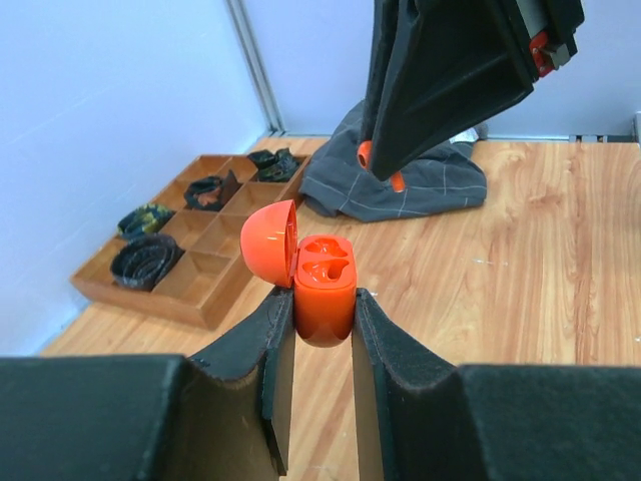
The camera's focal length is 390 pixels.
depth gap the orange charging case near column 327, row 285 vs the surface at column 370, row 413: 37 mm.
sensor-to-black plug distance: Can't see any black plug.
